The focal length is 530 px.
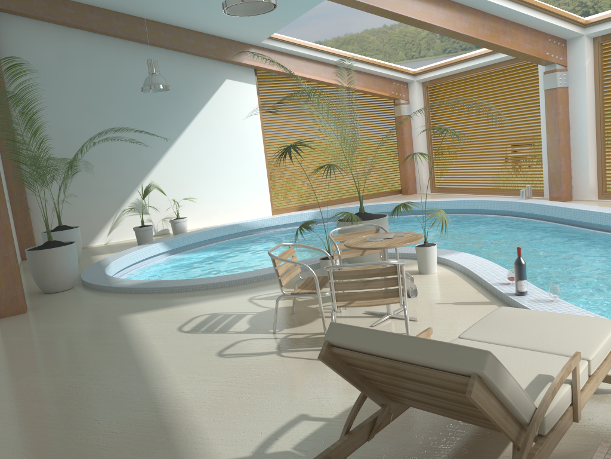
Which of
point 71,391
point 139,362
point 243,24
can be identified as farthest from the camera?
point 243,24

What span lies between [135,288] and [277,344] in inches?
122

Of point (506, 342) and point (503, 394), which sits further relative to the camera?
point (506, 342)

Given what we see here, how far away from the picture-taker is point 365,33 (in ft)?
63.6

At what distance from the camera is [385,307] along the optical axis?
5102mm

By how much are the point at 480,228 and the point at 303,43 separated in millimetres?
6085

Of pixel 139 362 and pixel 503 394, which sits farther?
pixel 139 362

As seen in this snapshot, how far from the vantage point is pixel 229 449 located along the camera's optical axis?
292 cm

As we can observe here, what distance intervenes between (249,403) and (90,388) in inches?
53.3

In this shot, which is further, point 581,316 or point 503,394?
point 581,316

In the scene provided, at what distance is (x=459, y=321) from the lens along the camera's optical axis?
4.49 m

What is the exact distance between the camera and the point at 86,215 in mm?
11592

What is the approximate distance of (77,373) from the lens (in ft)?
14.2

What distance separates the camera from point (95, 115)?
11.5m

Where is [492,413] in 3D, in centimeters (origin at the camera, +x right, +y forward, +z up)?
(64, 180, -63)

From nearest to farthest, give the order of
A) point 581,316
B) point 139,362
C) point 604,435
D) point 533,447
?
point 533,447, point 604,435, point 581,316, point 139,362

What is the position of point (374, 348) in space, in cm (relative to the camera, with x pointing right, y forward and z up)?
(26, 200, -45)

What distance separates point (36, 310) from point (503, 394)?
20.4 feet

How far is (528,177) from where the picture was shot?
1194cm

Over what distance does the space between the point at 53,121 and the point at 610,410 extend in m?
11.3

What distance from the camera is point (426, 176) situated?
14.6 metres

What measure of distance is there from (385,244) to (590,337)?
1940mm

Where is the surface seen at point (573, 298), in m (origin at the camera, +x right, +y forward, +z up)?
(2.80, 5.52, -0.72)
